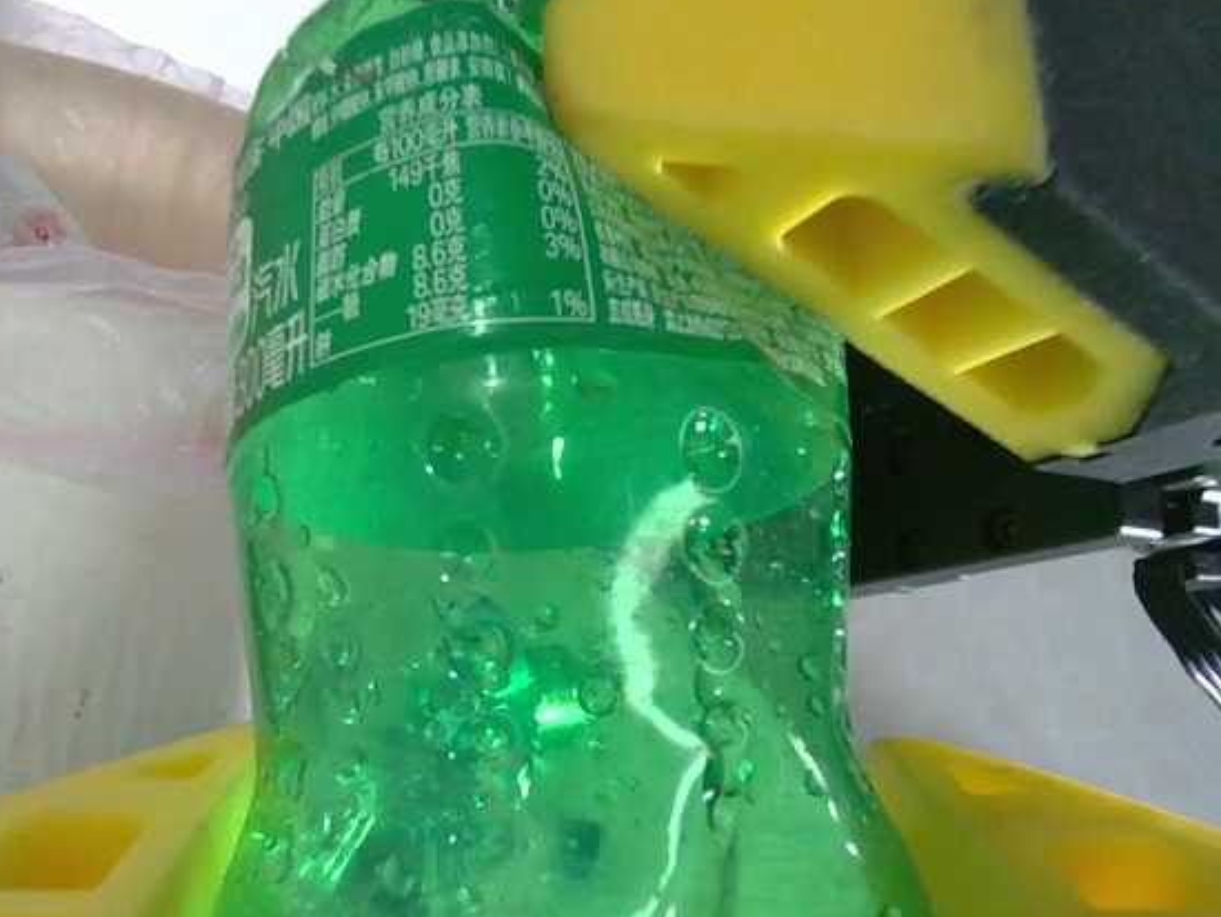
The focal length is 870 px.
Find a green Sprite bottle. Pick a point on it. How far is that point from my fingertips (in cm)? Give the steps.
Where the fingertips would meet: pixel (587, 778), depth ≈ 9.5 cm
Green Sprite bottle: pixel (564, 809), depth ≈ 6.0 cm
Forward = object depth - fingertip depth = 6.0 - 9.5 = -3.5 cm
Right of the fingertips ≈ -0.2 cm
Down from the fingertips ≈ -0.9 cm
Distance = sqrt(forward^2 + right^2 + down^2) = sqrt((-3.5)^2 + (-0.2)^2 + (-0.9)^2) = 3.6 cm
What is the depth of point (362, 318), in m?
0.064
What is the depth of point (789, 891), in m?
0.062
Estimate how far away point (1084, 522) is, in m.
0.110
